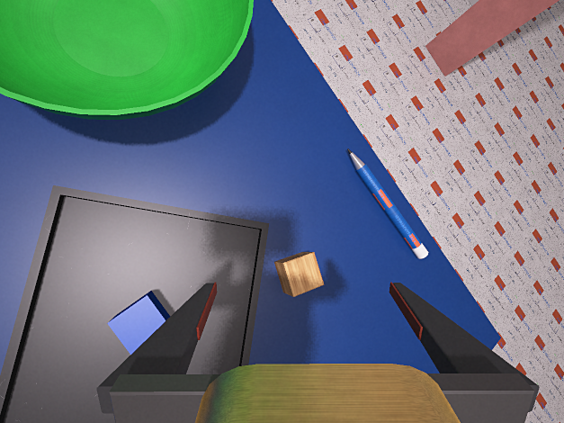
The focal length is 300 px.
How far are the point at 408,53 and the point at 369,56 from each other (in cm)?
20.4

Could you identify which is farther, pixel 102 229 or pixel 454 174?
pixel 454 174

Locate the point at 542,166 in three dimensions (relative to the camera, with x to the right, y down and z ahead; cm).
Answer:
(125.9, -21.9, 146.9)

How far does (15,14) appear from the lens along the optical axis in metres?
0.21

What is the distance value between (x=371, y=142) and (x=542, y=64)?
117.3cm

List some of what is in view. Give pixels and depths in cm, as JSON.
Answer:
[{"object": "bowl", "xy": [114, 49], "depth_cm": 23.5}, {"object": "tray", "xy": [105, 277], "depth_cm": 21.6}, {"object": "block", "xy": [138, 321], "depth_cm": 19.5}, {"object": "marker", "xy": [389, 206], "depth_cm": 28.7}, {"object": "cube", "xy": [299, 274], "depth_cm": 23.5}]

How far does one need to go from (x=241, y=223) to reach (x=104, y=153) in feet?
0.38

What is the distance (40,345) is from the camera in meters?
0.20

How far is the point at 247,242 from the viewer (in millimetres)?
250

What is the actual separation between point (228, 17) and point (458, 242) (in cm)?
130.5

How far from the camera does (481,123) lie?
1.38 m

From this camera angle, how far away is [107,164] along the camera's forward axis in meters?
0.23

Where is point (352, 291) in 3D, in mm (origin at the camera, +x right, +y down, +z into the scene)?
(63, 72, 276)

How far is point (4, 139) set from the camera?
0.690 feet

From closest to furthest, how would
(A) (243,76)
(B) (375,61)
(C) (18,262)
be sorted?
1. (C) (18,262)
2. (A) (243,76)
3. (B) (375,61)

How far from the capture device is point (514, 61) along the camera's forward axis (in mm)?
1501

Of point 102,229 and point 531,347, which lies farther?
point 531,347

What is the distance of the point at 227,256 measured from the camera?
24.3cm
